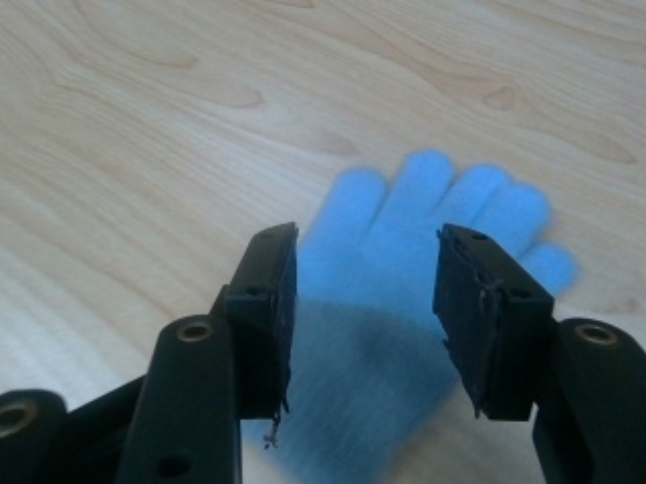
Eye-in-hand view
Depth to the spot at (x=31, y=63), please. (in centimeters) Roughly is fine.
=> 22 cm
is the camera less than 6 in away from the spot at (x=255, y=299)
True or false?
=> true
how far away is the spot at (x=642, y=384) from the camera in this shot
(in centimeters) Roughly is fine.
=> 6 cm
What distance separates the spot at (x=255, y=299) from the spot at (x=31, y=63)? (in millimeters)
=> 219 mm
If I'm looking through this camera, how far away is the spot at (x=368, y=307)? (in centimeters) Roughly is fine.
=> 14 cm
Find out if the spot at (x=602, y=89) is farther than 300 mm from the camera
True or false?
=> false
